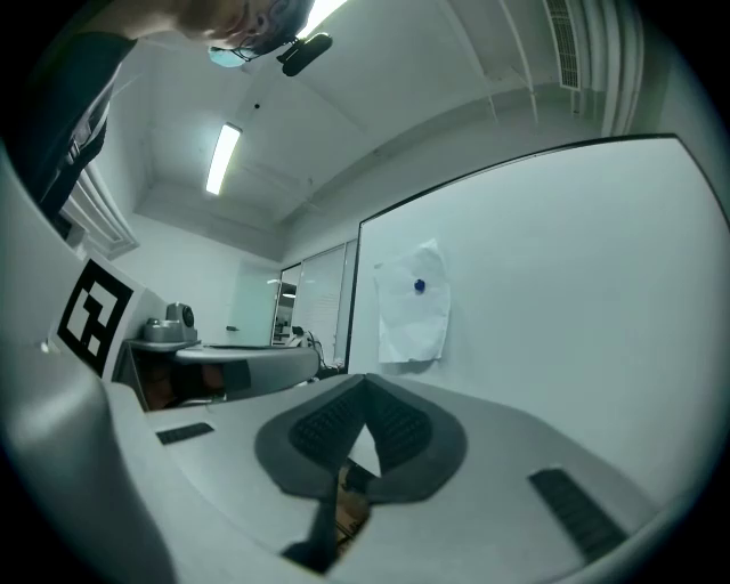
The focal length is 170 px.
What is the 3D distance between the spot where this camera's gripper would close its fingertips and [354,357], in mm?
443

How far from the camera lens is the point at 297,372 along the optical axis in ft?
0.342

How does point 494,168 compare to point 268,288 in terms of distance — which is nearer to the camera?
point 494,168

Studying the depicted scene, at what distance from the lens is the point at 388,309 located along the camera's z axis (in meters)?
0.471

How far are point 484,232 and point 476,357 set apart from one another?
27.4 centimetres

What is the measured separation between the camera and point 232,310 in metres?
2.505

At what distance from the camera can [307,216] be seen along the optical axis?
3045 millimetres

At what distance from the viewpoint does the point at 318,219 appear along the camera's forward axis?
2.738 meters

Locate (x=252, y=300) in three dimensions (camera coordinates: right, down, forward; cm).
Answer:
(-203.1, 19.2, 279.2)

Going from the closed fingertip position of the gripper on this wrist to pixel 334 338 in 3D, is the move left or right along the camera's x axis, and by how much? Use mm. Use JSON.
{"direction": "left", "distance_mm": 335}

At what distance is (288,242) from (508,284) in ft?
12.219

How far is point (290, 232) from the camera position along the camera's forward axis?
3388mm

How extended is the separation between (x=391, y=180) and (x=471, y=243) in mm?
1969

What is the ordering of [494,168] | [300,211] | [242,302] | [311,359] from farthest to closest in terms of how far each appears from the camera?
[300,211], [242,302], [494,168], [311,359]

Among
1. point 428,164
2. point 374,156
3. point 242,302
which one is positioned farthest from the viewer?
point 242,302

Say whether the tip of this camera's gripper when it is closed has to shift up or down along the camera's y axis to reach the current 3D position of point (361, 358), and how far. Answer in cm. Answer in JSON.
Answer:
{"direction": "down", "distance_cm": 15.5}

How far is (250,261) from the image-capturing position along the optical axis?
2.824 metres

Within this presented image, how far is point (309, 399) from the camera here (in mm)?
65

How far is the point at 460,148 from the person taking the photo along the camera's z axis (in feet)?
4.491

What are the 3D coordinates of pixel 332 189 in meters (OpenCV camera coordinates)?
(-0.527, -1.625, 2.542)

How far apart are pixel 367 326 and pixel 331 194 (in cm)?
280.5

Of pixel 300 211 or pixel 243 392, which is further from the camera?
pixel 300 211

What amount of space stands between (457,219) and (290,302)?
2.950m

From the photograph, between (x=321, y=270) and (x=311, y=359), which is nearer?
(x=311, y=359)

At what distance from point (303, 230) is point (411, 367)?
10.351 feet

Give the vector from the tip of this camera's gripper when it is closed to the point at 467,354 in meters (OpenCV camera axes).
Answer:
(0.214, 0.077, 0.201)

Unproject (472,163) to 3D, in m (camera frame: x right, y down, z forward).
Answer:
(1.040, -1.220, 1.280)
